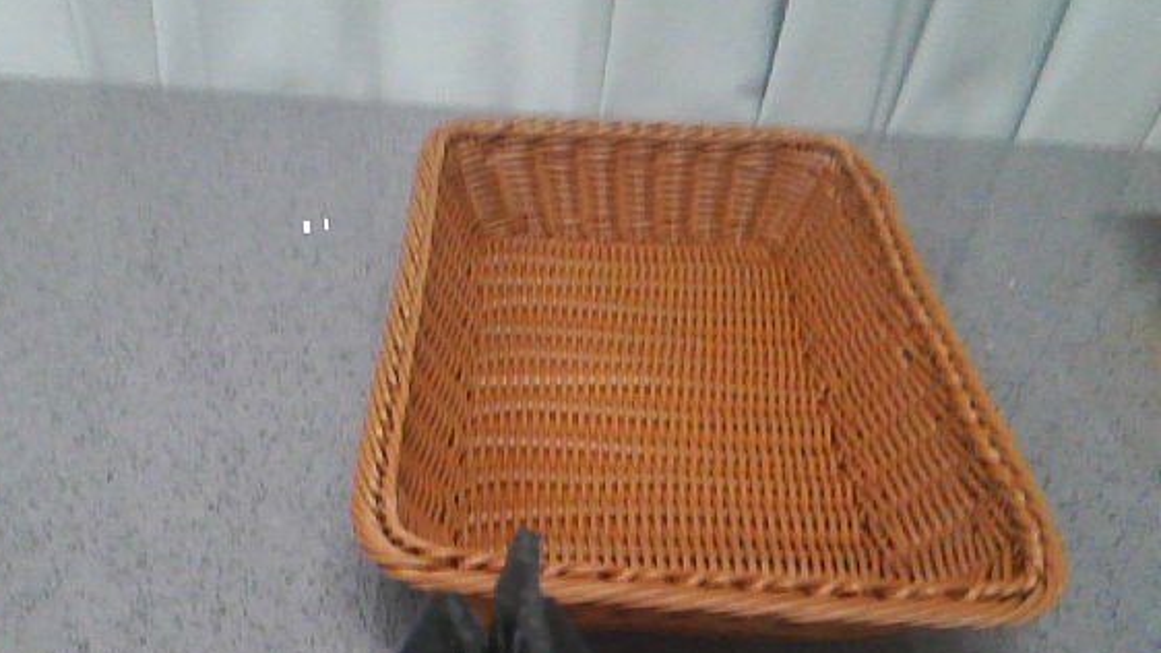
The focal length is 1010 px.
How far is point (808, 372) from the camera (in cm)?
49.8
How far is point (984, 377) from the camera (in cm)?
52.2
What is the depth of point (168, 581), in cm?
40.0
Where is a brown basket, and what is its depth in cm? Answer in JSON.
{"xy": [672, 354], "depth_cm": 50.4}
